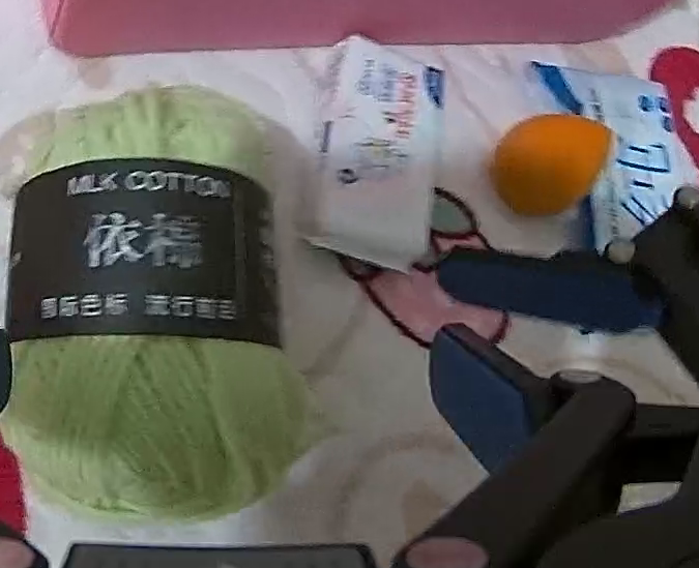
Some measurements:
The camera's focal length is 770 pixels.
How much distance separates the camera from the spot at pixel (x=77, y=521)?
21.4 cm
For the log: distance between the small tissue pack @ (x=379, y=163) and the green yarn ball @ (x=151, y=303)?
12.3 cm
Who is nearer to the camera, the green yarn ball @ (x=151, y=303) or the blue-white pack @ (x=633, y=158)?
the green yarn ball
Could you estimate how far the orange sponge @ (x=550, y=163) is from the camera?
30.0 cm
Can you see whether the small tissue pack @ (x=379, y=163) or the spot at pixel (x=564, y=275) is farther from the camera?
the small tissue pack @ (x=379, y=163)
